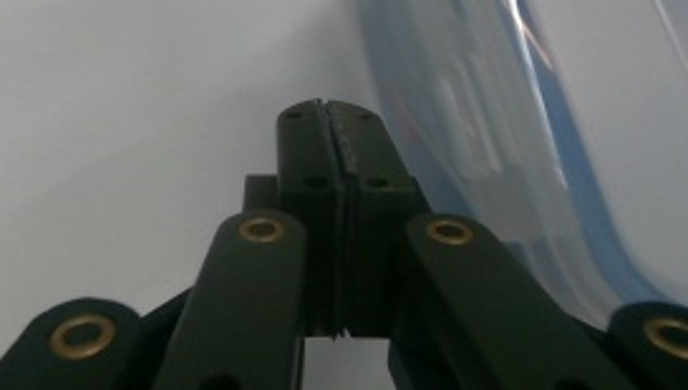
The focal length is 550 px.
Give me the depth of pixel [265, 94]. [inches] roughly 5.7 in
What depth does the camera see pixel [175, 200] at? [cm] roughly 13.1 cm
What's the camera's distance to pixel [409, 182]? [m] roughly 0.088 m
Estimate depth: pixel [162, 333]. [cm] roughly 6.7 cm
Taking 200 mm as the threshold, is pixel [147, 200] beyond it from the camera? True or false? false
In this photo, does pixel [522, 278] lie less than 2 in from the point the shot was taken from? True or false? false
